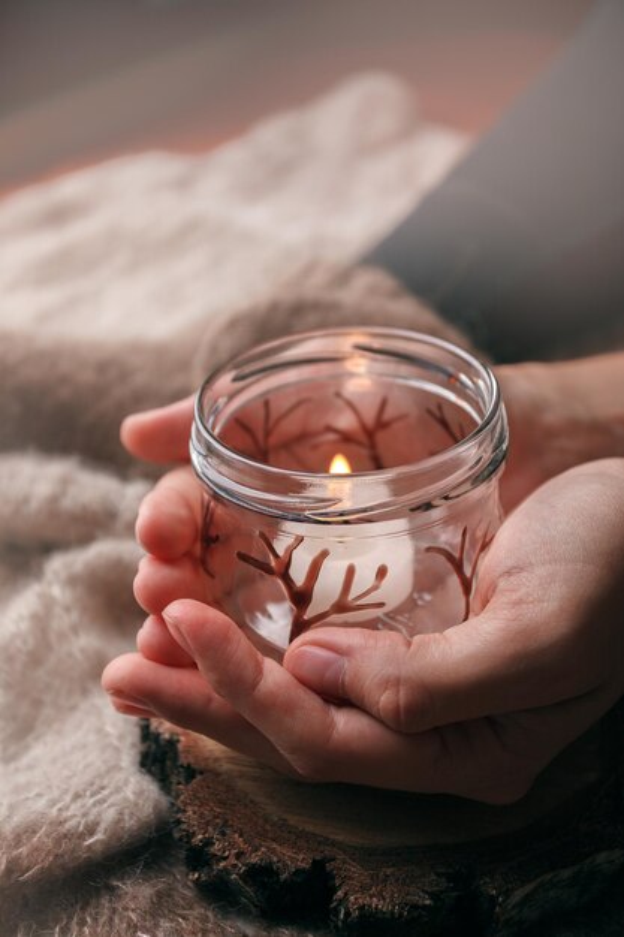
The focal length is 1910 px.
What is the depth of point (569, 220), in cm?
74.2
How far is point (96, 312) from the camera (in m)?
0.740
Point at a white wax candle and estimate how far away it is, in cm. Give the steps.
Position in the image: (367, 581)
Opposite edges: (259, 632), (406, 535)
Size in pixels = √((406 - 259)² + (632 - 535)²) = 176 px
Real size ≈ 4.6 cm
Distance from the camera = focal length · real size / size in pixels = 1910 · 4.6 / 176 = 49.9 cm
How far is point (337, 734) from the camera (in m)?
0.482
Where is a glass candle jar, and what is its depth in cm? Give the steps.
Position in the image: (346, 484)
Opposite edges: (226, 612), (469, 355)
Size in pixels = √((469 - 226)² + (612 - 355)²) = 354 px
Real size ≈ 9.6 cm
Distance from the camera = focal length · real size / size in pixels = 1910 · 9.6 / 354 = 51.8 cm
